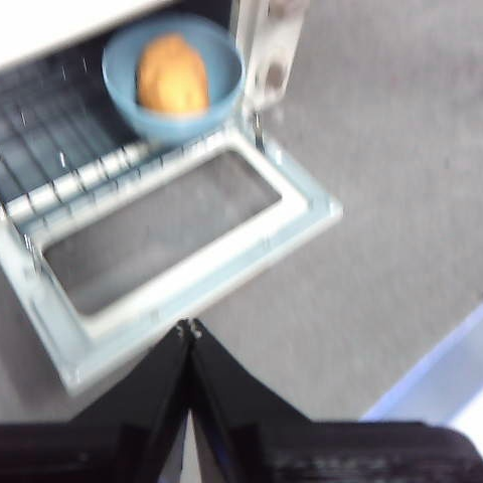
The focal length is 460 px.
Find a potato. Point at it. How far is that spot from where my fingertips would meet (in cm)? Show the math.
Where the fingertips would meet: pixel (192, 351), depth ≈ 12.3 cm
Potato: pixel (172, 73), depth ≈ 40.0 cm
Ahead = object depth − fingertip depth = 40.0 − 12.3 = 27.7 cm
Right of the fingertips ≈ -1.5 cm
Down from the fingertips ≈ -17.6 cm
Total distance = √(ahead² + right² + down²) = √(27.7² + (-1.5)² + (-17.6)²) = 32.9 cm
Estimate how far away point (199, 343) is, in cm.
11.2
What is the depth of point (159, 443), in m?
0.081
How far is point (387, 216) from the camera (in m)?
0.479
